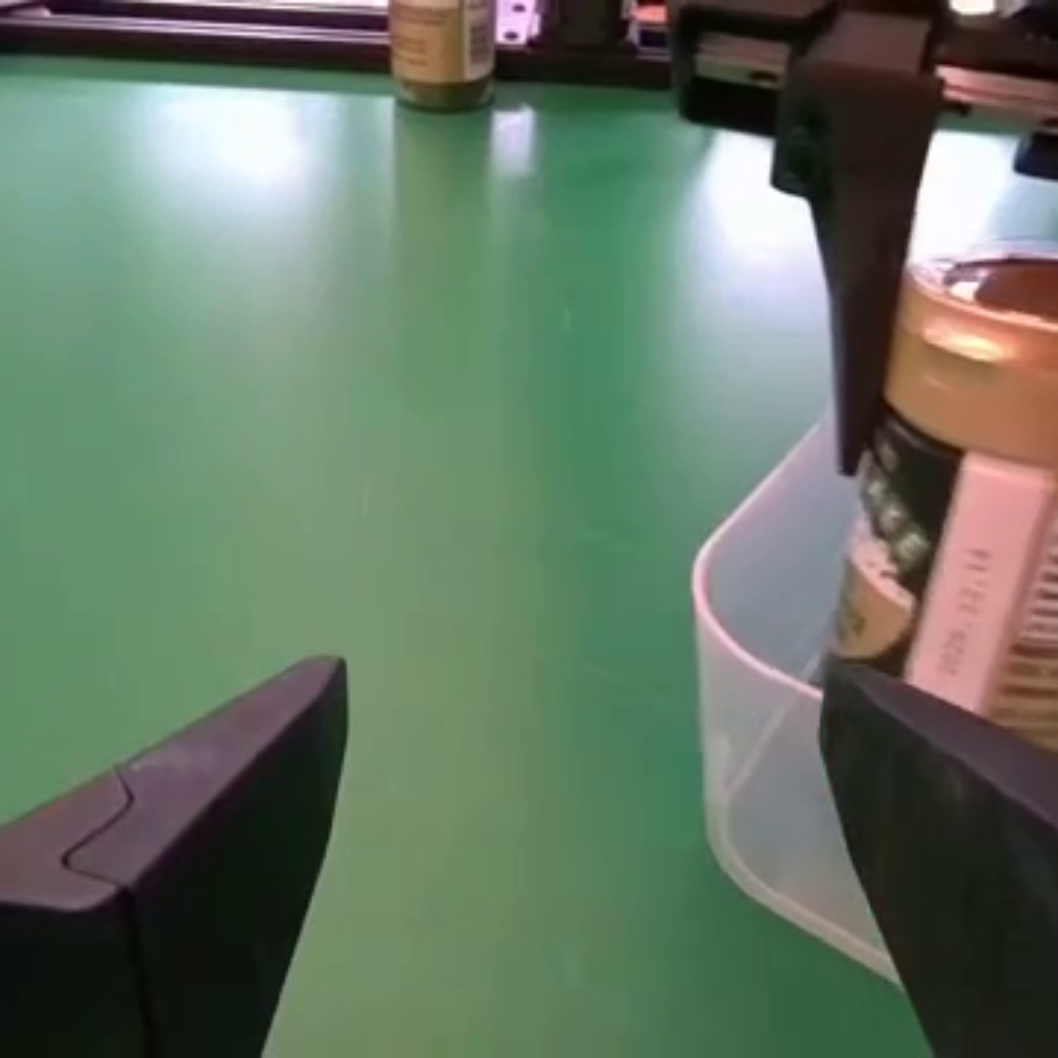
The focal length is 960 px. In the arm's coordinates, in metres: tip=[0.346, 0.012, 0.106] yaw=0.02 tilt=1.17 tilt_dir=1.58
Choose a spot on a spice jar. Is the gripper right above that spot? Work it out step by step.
Spice jar: at (1035, 501)
Going straight down, the gripper lands at: (539, 1057)
Gap right in the image: about 0.084 m
Gap up in the image: about 0.057 m
Image right, in the arm's axes = (cos(yaw), sin(yaw)) = (cos(0.02), sin(0.02)) = (1.000, 0.020)
Image up, in the arm's axes = (-sin(yaw), cos(yaw)) = (-0.020, 1.000)
Move = gap right * image right + gap up * image up = 0.084 * (1.000, 0.020) + 0.057 * (-0.020, 1.000) = (0.083, 0.059) m
Target = tip + move = (0.346, 0.012) + (0.083, 0.059) = (0.429, 0.071) m
Length of the move = sqrt(0.083^2 + 0.059^2) = 0.102 m
Lined up (within 0.02 m)? 0.102 >= 0.02, so no
